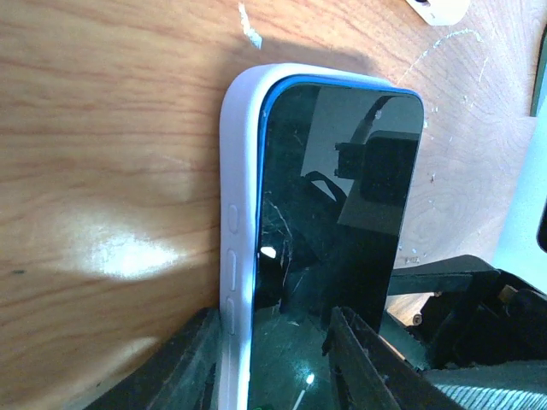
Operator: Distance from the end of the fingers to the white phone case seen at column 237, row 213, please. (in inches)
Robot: 1.5 inches
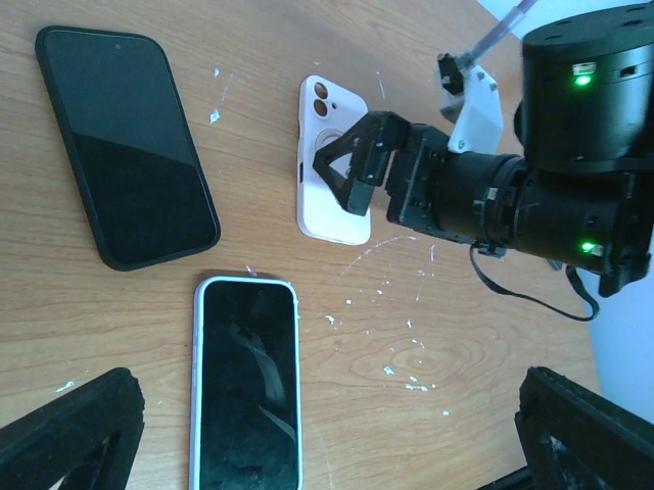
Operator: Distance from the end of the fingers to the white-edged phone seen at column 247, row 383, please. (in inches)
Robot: 7.2 inches
